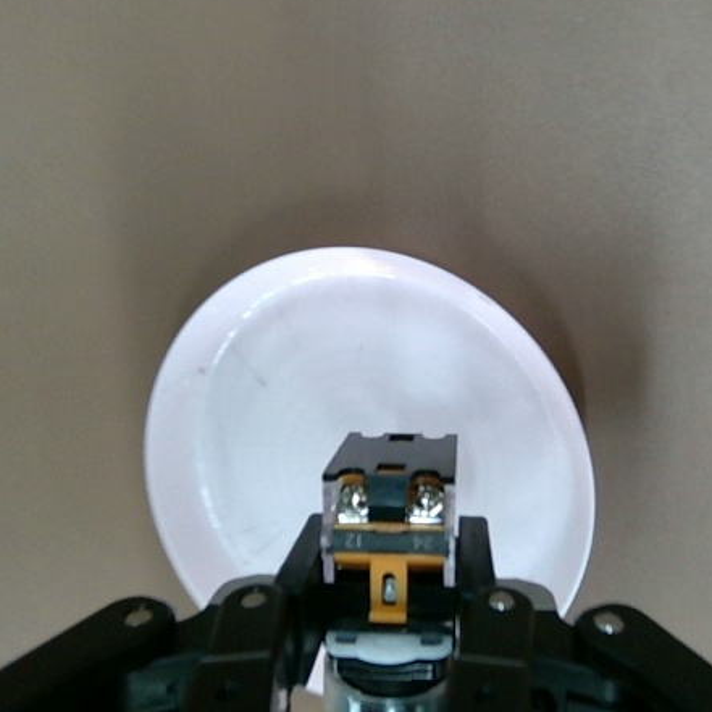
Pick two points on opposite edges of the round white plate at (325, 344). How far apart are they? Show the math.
Real size ≈ 17.6 cm
Edge pixels: (147, 424), (582, 431)
Apparent size = sqrt((582 - 147)^2 + (431 - 424)^2) = 435 px
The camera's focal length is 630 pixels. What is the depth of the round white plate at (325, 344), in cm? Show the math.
Depth = focal length * real size / apparent size = 630 * 17.6 / 435 = 25.5 cm
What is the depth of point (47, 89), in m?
0.267
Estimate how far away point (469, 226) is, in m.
0.235
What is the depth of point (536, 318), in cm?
23.4
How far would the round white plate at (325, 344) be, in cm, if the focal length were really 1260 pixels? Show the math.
Depth = focal length * real size / apparent size = 1260 * 17.6 / 435 = 51.0 cm
